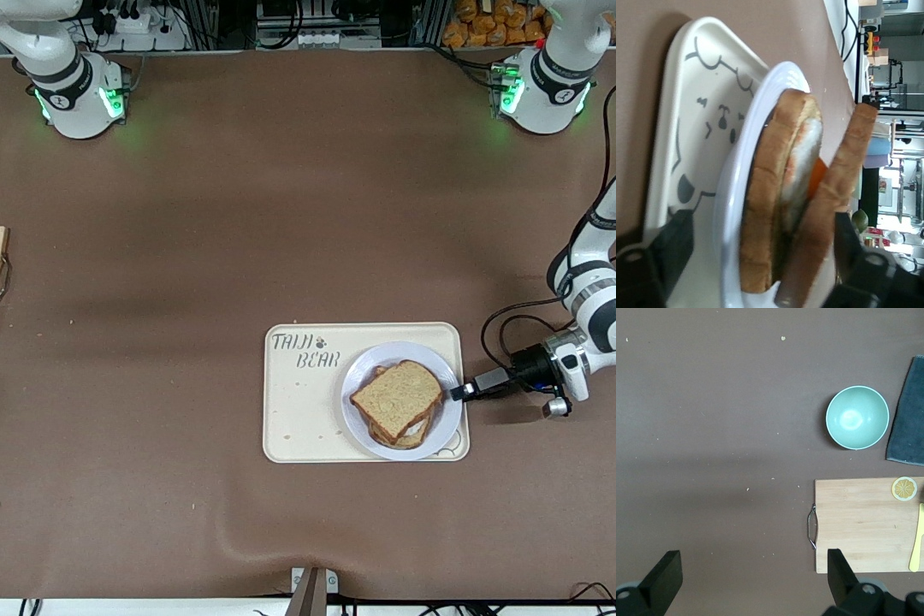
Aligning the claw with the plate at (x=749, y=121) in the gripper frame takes 0.01 metres to the left and 0.06 metres up.
